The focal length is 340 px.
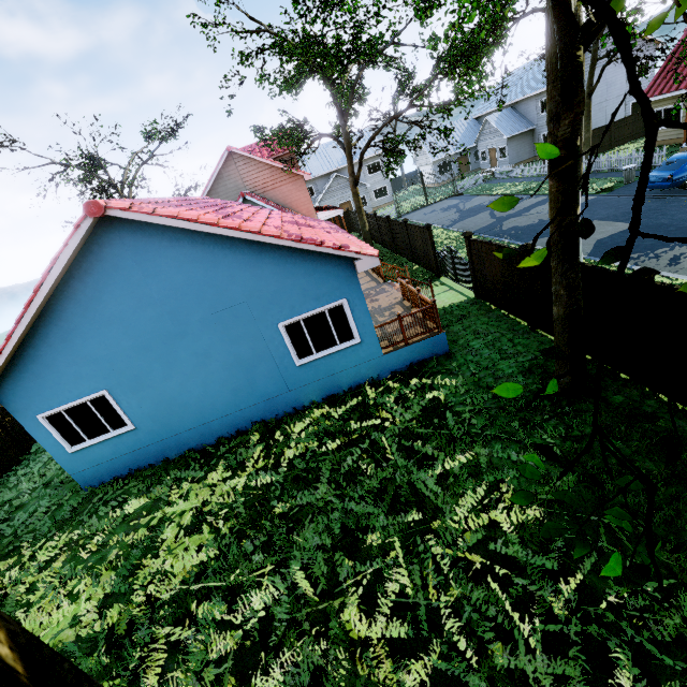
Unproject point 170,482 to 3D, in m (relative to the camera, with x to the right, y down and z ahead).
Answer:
(-4.79, 3.84, 9.50)

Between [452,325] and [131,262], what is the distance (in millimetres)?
9831

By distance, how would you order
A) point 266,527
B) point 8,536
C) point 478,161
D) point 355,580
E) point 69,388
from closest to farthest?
point 355,580, point 266,527, point 69,388, point 8,536, point 478,161

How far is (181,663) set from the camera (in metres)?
5.26

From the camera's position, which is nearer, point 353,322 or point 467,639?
point 467,639

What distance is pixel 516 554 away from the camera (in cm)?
523

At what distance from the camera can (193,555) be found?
6.99 meters

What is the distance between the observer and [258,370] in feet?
32.4

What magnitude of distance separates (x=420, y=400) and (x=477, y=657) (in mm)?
5297

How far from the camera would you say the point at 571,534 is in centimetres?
531

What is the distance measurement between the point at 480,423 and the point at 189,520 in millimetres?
7229

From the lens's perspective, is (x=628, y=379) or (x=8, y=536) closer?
(x=628, y=379)

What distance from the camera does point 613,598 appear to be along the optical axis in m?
4.37

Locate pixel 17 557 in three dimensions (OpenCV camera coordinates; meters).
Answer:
(-8.52, 5.60, 8.98)

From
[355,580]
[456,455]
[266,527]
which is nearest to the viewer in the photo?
[355,580]

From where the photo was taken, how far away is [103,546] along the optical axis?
837cm

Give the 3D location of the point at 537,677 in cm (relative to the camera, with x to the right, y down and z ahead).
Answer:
(242, 418, 429)

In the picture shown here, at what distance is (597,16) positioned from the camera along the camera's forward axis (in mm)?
4262

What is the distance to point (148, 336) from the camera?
899 cm

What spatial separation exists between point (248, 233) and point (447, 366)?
6529mm

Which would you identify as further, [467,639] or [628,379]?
[628,379]

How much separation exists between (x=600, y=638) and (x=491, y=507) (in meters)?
2.10

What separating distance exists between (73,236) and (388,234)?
739 inches
